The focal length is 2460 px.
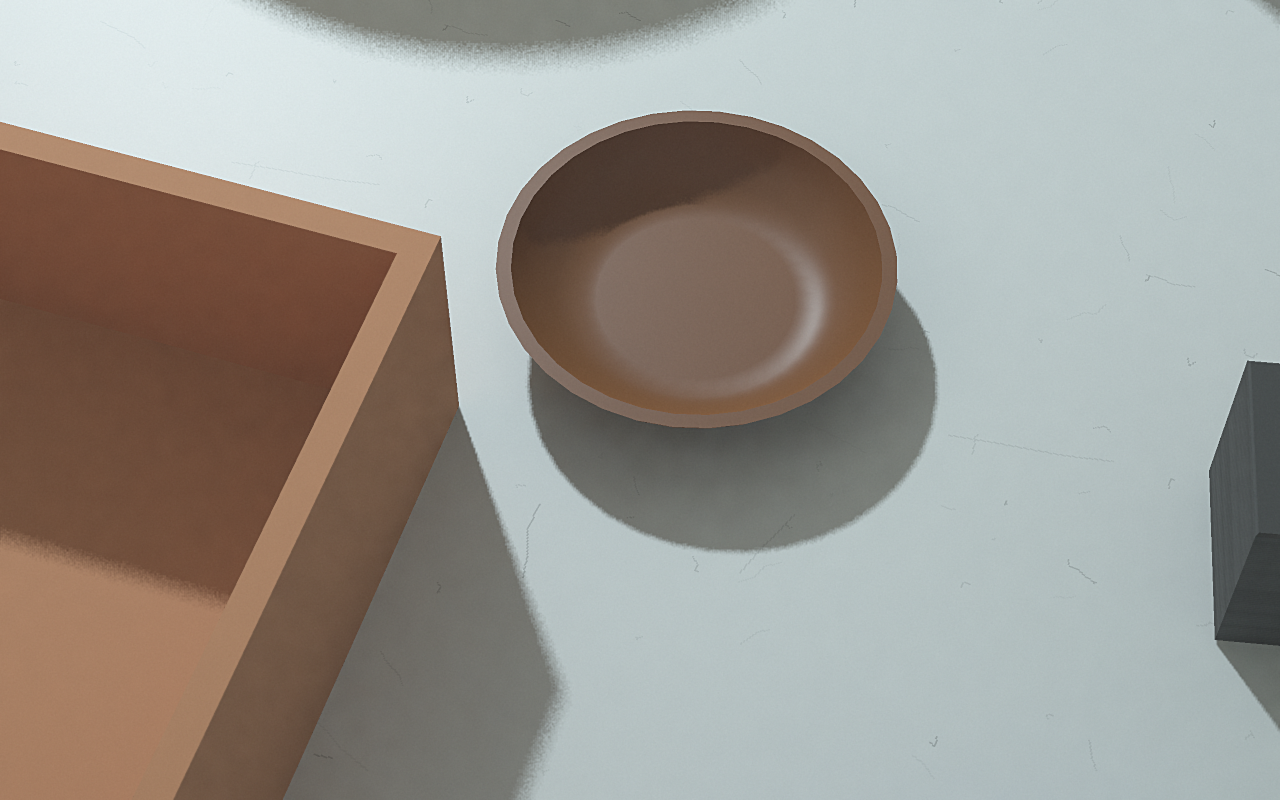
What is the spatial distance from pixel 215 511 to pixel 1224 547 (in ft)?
0.62

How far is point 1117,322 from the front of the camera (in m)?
0.50

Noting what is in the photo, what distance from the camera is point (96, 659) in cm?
45.0

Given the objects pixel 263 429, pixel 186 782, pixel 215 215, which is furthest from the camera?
pixel 263 429

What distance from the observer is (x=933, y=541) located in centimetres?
46.8

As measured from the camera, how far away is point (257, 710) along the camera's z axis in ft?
1.34

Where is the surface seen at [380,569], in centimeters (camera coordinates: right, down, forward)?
(-4.9, 3.2, 46.0)

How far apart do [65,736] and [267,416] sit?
0.249ft

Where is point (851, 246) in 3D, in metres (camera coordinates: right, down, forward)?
(0.043, -0.031, 0.495)

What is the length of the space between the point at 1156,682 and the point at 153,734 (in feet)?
0.60

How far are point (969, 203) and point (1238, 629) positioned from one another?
0.370 feet

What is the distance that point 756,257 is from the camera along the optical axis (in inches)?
19.75

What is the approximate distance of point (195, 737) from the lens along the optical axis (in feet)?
1.26

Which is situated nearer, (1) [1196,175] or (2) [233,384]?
(2) [233,384]

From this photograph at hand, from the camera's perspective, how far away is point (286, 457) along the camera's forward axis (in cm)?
47.5

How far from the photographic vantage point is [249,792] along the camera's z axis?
1.366 feet

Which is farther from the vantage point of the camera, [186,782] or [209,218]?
[209,218]
